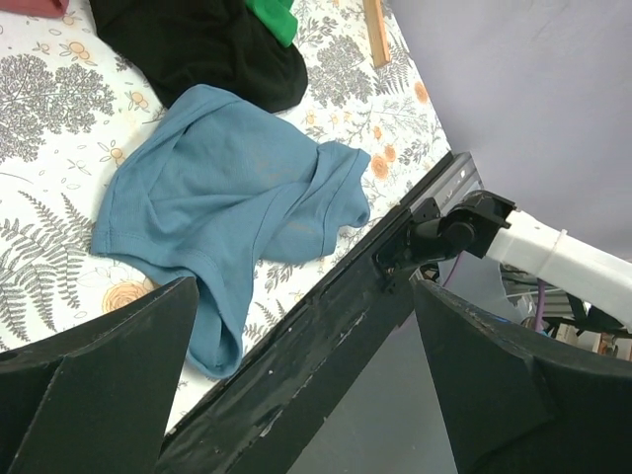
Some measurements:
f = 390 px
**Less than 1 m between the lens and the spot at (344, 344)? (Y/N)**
Y

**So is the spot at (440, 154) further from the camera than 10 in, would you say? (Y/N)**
Y

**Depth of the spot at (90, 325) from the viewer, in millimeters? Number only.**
95

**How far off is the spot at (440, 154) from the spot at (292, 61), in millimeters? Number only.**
368

